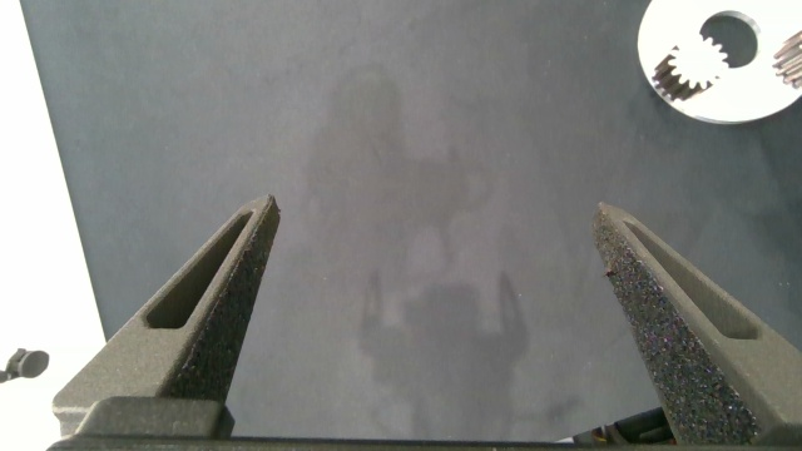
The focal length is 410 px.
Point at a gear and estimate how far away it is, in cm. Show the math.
Location: (692, 67)
Edge pixels: (678, 45), (701, 91)
Span in the image = √((701 - 678)² + (91 - 45)²) = 51 px
True span ≈ 4.0 cm
Distance = focal length · true span / span in the image = 410 · 4.0 / 51 = 32.2 cm
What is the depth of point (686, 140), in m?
0.338
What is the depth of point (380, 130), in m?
0.359
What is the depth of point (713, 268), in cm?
32.6
